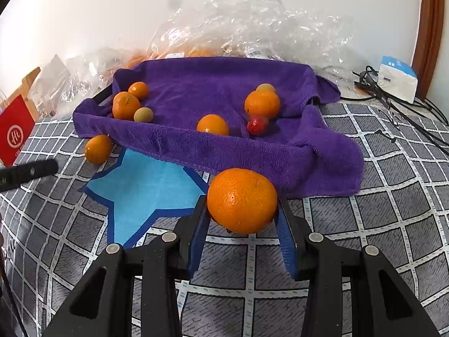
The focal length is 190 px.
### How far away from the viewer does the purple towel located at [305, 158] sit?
around 5.3 inches

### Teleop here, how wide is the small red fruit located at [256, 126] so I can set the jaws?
around 0.7 inches

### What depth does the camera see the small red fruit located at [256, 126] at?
around 7.3 inches

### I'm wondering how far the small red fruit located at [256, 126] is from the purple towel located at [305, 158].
around 2.6 inches

